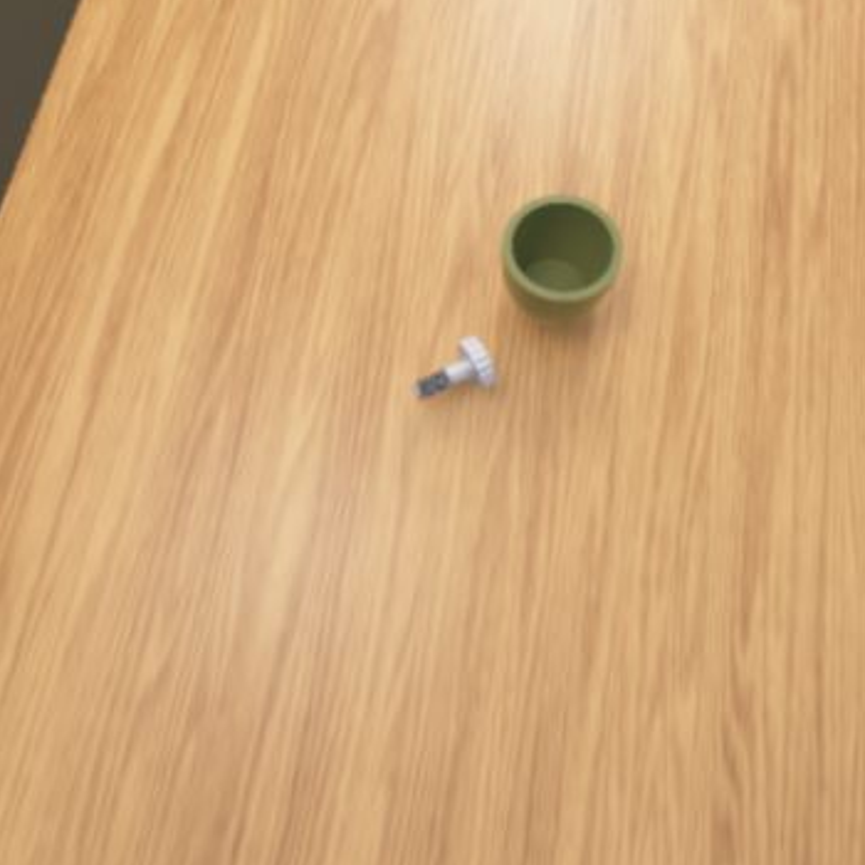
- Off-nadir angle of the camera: 17°
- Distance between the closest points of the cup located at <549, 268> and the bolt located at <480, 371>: 0.029 metres
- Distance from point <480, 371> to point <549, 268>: 0.084 metres
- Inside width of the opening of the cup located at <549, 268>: 0.054 metres
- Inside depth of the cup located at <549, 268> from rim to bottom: 0.050 metres
